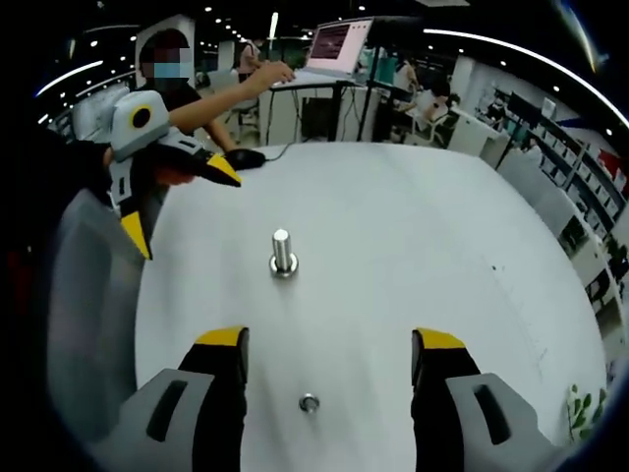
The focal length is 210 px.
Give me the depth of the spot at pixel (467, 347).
20 centimetres
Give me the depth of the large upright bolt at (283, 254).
23 centimetres
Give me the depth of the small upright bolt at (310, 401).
16 centimetres
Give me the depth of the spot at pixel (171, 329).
19 centimetres
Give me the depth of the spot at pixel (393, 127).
196 centimetres
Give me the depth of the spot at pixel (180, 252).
26 centimetres
